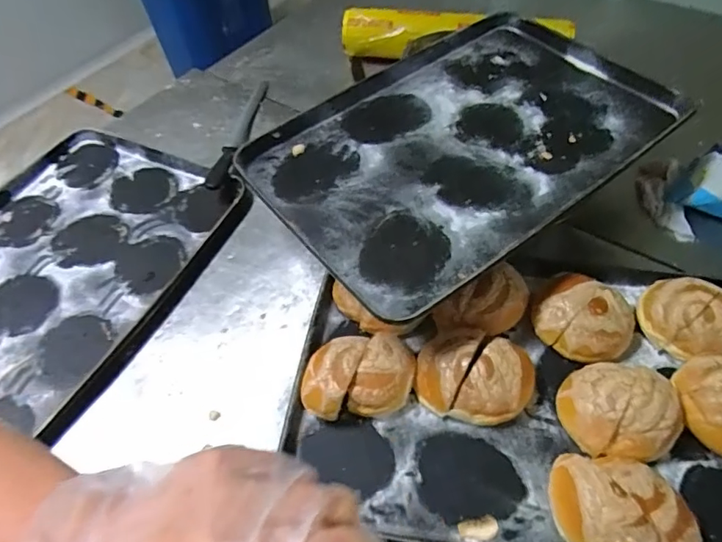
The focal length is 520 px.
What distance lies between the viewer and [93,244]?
87.8cm

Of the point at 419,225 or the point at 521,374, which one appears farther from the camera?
the point at 419,225

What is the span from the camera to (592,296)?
67.8 centimetres

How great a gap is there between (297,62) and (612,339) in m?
0.835

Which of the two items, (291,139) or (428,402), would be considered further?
(291,139)

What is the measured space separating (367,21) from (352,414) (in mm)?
841

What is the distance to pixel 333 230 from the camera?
713 mm

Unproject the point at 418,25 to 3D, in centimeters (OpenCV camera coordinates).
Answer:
(11.8, -50.7, 108.0)

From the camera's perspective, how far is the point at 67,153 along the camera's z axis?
3.320 ft

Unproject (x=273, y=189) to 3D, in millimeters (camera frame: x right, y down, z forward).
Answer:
(-127, -119, 763)

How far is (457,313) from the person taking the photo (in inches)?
27.54

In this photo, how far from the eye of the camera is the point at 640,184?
838mm

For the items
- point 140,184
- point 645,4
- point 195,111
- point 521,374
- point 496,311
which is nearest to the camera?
point 521,374

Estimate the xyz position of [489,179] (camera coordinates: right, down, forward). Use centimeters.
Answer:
(18.6, -13.2, 75.1)

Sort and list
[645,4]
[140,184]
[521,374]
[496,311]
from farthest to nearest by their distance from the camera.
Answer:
[645,4], [140,184], [496,311], [521,374]

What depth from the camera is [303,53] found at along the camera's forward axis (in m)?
1.127

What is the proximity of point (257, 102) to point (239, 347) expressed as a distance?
1.874ft

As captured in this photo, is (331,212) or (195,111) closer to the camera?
(331,212)

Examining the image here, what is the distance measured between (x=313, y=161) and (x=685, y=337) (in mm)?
568

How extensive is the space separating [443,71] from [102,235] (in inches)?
25.54

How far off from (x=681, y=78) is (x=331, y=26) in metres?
0.905

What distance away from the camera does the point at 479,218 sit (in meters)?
0.711

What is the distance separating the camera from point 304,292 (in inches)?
31.14
